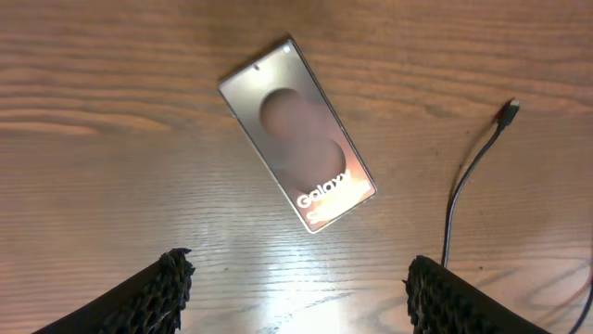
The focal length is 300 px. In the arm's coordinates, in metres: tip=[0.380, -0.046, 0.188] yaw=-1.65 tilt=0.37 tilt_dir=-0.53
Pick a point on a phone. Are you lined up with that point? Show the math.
Phone: at (272, 94)
Spot straight below the gripper: (264, 177)
Offset right in the picture ≈ 0.008 m
Offset up in the picture ≈ 0.075 m
Picture right, in the arm's axes = (cos(yaw), sin(yaw)) = (cos(-1.65), sin(-1.65)) = (-0.079, -0.997)
Picture up, in the arm's axes = (-sin(yaw), cos(yaw)) = (0.997, -0.079)
Move = offset right · picture right + offset up · picture up = 0.008 · (-0.079, -0.997) + 0.075 · (0.997, -0.079) = (0.074, -0.014) m
New position = tip + move = (0.380, -0.046) + (0.074, -0.014) = (0.454, -0.060) m
Length of the move = √(0.074² + (-0.014)²) = 0.075 m
Lined up (within 0.02 m)? 0.075 ≥ 0.02, so no
